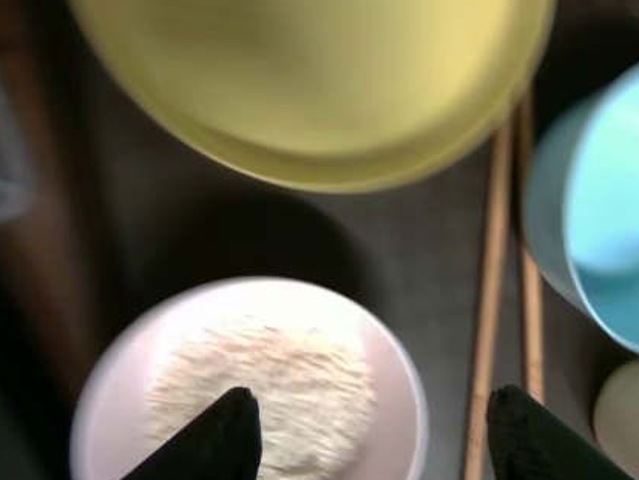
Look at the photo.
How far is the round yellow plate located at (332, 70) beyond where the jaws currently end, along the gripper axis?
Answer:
It's 15.0 centimeters.
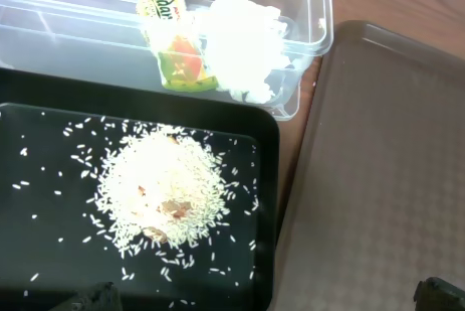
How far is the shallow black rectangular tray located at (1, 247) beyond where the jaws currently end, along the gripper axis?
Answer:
It's 13.7 centimeters.
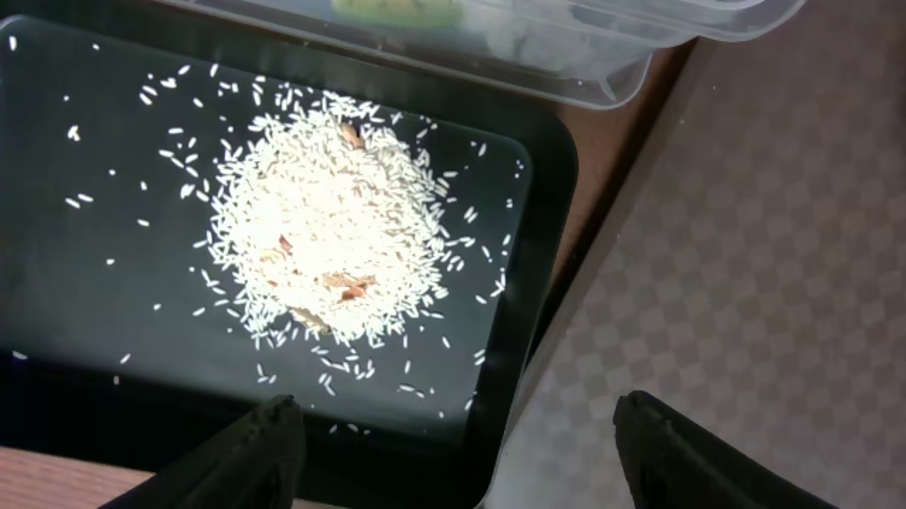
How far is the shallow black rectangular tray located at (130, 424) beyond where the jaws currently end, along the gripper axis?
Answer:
It's 9.0 centimeters.
